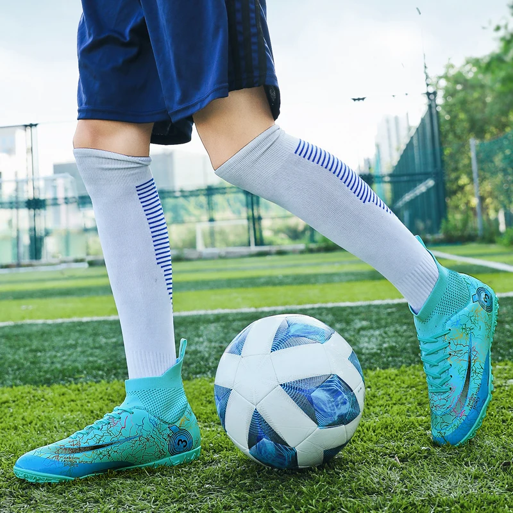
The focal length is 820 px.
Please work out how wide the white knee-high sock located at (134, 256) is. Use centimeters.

Best guess: 9.9 centimeters.

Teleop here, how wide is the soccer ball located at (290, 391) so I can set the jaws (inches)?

8.5 inches

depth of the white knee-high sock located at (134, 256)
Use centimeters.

Somewhere near 125.9 centimeters.

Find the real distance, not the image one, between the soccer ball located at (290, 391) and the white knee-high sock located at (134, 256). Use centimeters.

Looks like 32.1 centimeters.

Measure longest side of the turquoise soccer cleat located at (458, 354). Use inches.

Around 9.8 inches, longest side.

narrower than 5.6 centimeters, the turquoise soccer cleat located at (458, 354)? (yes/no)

no

